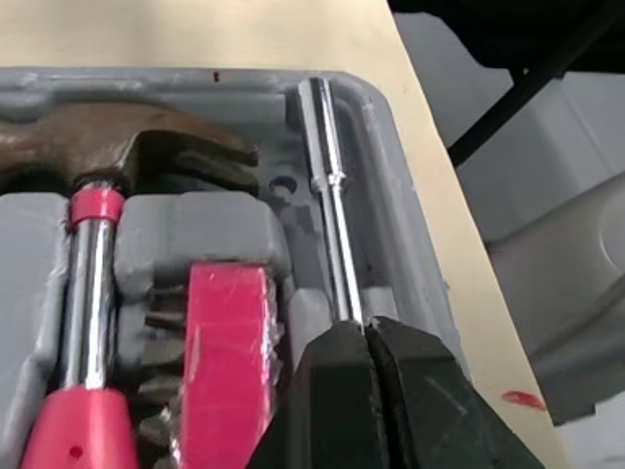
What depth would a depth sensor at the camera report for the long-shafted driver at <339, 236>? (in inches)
5.7

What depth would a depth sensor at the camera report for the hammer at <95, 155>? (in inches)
5.9

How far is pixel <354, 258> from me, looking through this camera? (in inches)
5.8

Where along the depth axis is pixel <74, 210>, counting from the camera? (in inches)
5.6

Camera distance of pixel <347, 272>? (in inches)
5.4

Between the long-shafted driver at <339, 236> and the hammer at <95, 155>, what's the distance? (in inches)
2.3

